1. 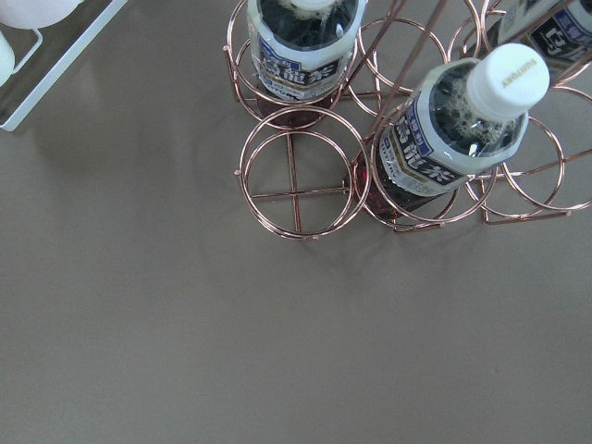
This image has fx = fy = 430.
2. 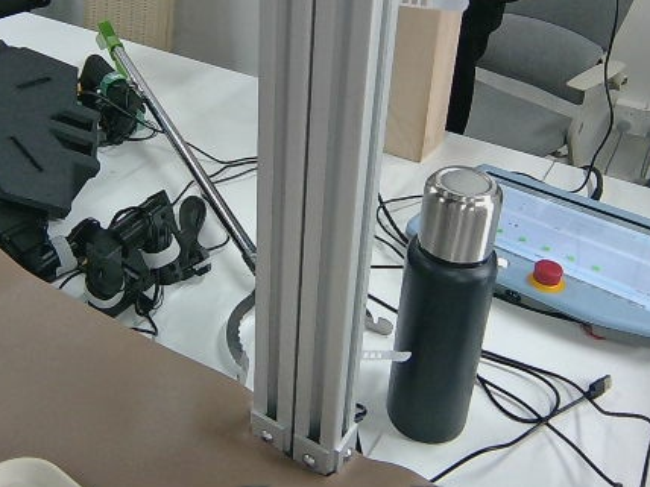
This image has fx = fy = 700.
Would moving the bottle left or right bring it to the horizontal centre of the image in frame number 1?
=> Left
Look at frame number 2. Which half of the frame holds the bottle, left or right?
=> Right
